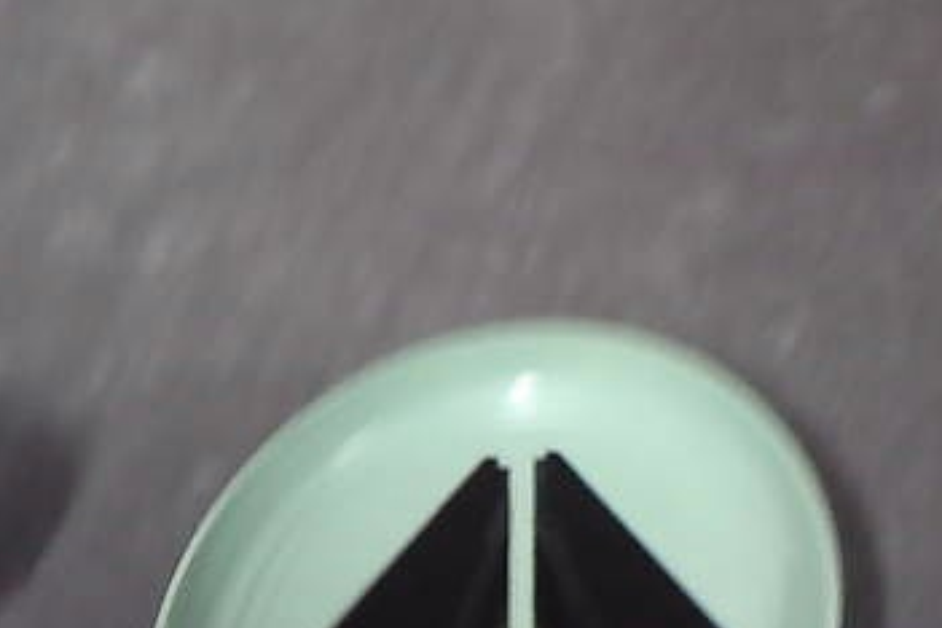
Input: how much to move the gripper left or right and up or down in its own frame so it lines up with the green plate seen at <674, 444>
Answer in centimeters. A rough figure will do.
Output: 5 cm to the right, then 14 cm down
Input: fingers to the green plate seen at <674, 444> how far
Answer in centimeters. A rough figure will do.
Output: 27 cm
